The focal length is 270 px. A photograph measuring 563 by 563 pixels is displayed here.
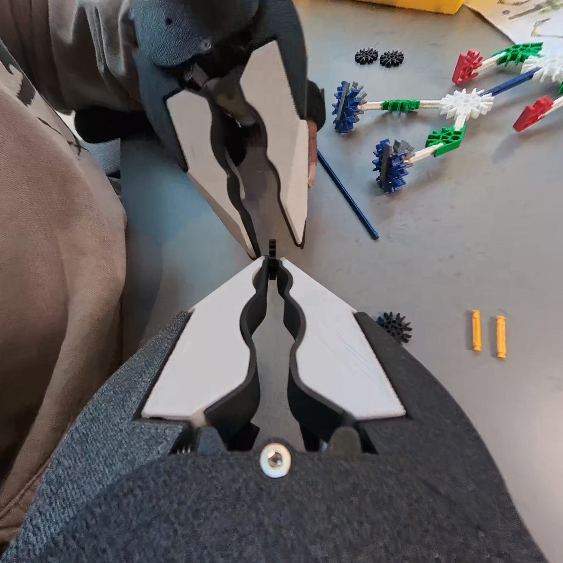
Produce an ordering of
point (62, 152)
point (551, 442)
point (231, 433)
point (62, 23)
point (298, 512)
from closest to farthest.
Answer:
point (298, 512), point (231, 433), point (551, 442), point (62, 152), point (62, 23)

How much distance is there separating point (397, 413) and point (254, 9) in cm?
18.6

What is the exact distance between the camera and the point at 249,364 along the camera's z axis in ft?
0.25

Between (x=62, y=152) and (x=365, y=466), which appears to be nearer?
(x=365, y=466)

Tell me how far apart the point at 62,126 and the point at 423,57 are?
0.35 metres

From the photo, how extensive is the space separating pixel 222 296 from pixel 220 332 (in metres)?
0.02

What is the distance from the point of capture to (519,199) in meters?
0.20

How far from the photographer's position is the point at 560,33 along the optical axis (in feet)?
0.88

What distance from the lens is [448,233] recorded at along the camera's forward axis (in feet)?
0.66

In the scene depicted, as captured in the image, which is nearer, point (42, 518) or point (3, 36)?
point (42, 518)

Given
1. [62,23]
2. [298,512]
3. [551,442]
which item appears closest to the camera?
[298,512]

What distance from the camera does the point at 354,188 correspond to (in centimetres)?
22.8

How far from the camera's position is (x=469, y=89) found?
10.06 inches

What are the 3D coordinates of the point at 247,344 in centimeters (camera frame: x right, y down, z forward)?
(-1.1, 2.0, 8.2)

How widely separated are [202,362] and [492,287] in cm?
19.3

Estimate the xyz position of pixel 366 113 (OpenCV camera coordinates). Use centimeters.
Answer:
(7.9, -15.9, 26.2)

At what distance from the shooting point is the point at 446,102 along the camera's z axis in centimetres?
23.6

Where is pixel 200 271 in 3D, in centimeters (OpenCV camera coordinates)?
(-6.6, -0.7, 21.3)

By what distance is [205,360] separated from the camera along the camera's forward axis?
0.08 metres

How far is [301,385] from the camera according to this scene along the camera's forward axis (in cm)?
7.0

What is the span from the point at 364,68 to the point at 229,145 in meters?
0.21

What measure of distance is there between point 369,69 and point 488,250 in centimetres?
22.6

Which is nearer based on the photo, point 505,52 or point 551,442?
point 551,442
